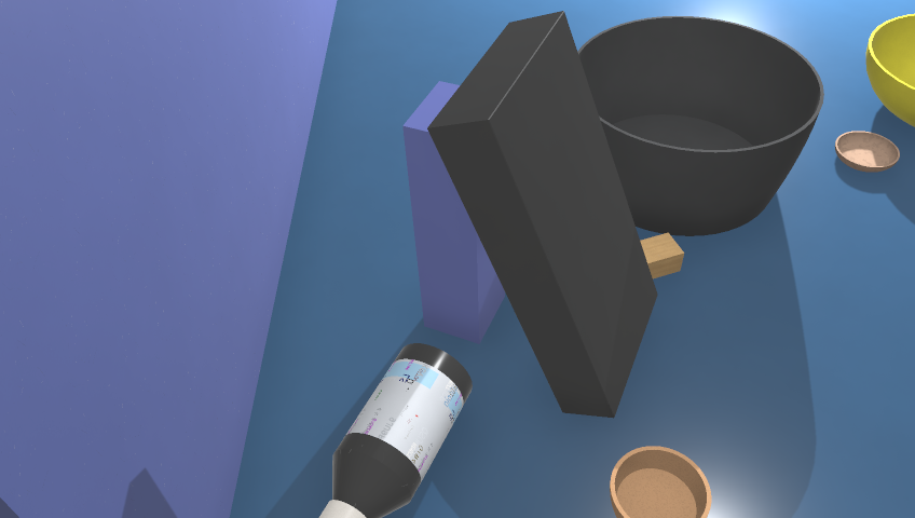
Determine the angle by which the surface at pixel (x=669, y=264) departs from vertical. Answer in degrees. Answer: 0
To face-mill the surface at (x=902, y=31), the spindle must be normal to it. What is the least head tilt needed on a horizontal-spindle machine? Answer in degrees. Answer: 17
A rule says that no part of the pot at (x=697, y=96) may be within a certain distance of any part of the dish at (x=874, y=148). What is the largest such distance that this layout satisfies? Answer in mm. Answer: 59
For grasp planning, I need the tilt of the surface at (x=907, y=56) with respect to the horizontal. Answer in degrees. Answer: 50
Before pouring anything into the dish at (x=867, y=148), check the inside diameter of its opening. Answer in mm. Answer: 53
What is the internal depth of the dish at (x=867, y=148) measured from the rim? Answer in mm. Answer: 9
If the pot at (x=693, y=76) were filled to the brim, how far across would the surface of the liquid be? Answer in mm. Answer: 207
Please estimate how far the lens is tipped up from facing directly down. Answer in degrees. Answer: 45
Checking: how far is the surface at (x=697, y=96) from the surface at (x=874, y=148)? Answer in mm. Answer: 174
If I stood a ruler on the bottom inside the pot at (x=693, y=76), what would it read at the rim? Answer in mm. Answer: 101
